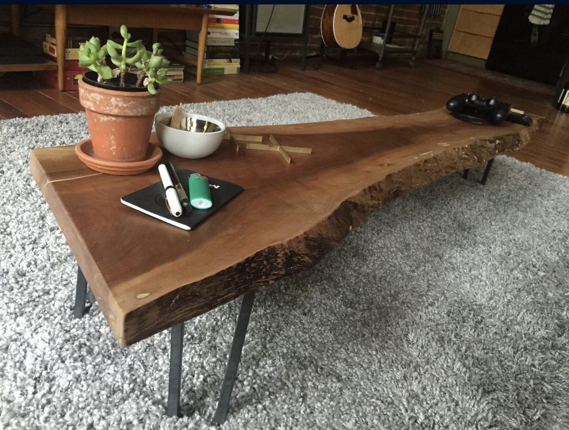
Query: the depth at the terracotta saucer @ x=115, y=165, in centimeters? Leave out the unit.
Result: 93.1
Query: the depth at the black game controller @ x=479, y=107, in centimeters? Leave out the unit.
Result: 162.1
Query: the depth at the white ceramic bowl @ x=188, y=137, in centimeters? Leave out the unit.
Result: 99.9
